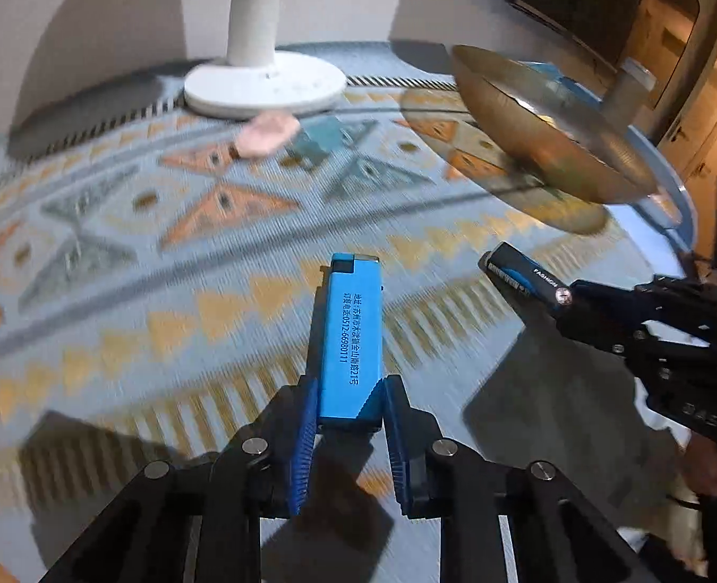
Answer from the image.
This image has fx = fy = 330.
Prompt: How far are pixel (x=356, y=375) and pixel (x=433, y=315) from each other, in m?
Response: about 0.061 m

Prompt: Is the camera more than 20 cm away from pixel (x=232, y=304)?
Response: no

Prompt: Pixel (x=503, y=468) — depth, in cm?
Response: about 7.2 cm

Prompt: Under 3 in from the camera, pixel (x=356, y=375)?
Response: no

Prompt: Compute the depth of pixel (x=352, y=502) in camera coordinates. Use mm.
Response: about 108 mm

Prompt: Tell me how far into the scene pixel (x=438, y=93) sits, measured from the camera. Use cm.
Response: about 34.3 cm

